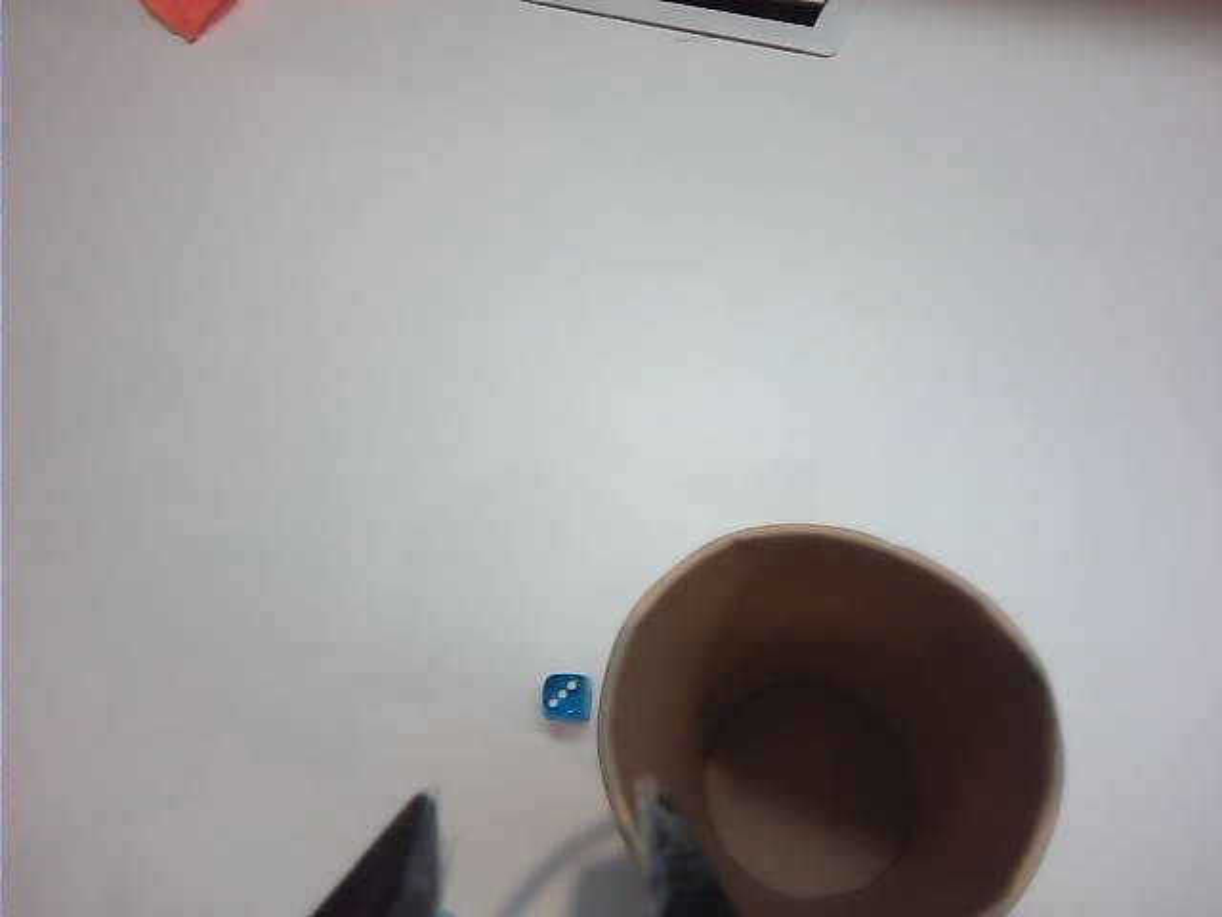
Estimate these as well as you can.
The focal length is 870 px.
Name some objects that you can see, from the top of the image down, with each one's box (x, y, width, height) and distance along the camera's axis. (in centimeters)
brown cup: [600, 525, 462, 392]; 23.0 cm
blue die: [542, 672, 50, 48]; 23.8 cm

